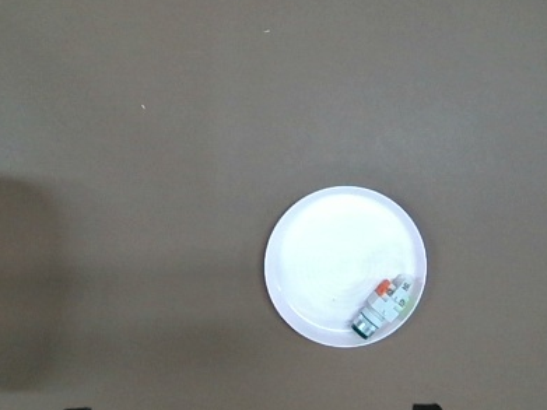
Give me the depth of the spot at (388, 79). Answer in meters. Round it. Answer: Around 0.62 meters.
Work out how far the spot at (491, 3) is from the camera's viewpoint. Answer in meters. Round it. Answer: Around 0.62 meters.
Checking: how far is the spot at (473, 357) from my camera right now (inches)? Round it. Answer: Around 25 inches.
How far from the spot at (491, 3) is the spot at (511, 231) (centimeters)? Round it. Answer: Around 26 centimeters.
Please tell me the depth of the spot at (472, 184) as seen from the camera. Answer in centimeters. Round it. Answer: Around 62 centimeters.
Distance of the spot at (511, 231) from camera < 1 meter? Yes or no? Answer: Yes.
